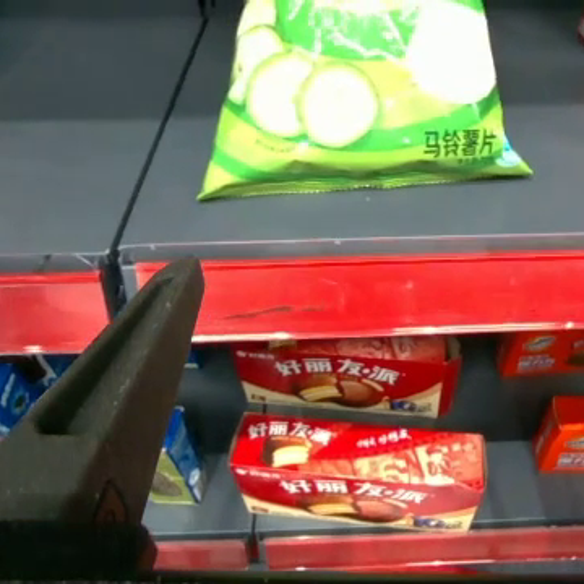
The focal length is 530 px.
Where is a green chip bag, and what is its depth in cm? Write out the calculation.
Location: (357, 90)
Opposite edges: (228, 99), (495, 83)
Size in the image = sqrt((495 - 228)**2 + (99 - 83)**2) = 267 px
Actual size ~ 13.2 cm
Distance = focal length * actual size / size in the image = 530 * 13.2 / 267 = 26.2 cm
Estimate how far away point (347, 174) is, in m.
0.28
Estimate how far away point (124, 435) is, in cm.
8.0
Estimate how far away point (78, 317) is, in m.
0.26
